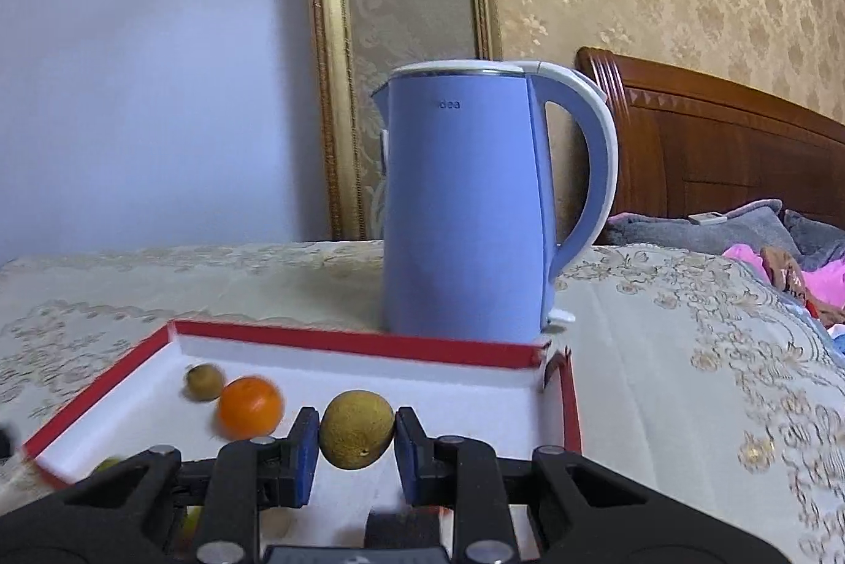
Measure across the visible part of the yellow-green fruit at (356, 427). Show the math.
Real size ≈ 2.4 cm
Endpoints: (352, 470), (360, 390)
Size in pixels = √((360 − 352)² + (470 − 390)²) = 80 px
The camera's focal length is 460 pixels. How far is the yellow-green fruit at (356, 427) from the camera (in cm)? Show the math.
Distance from the camera = focal length × real size ÷ size in pixels = 460 × 2.4 ÷ 80 = 13.8 cm
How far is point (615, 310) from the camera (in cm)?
40.7
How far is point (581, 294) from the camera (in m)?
0.443
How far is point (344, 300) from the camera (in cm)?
47.9
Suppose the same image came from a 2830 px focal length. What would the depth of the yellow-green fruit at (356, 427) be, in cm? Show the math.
Distance from the camera = focal length × real size ÷ size in pixels = 2830 × 2.4 ÷ 80 = 84.9 cm
